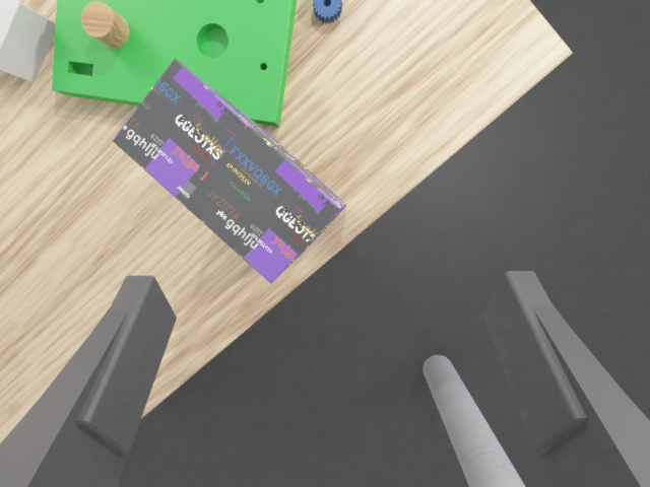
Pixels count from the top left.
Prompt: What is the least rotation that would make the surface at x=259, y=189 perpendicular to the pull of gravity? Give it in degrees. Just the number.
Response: 0

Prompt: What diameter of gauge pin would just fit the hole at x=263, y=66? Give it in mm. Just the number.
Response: 7

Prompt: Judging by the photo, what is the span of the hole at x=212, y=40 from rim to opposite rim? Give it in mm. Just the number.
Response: 29

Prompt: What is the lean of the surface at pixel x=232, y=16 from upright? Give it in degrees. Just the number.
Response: 90

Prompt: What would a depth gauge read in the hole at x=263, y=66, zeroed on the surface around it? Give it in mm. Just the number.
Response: 13

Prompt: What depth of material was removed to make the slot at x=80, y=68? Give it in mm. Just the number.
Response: 12

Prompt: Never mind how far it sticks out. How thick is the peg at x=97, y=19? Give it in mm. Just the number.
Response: 29

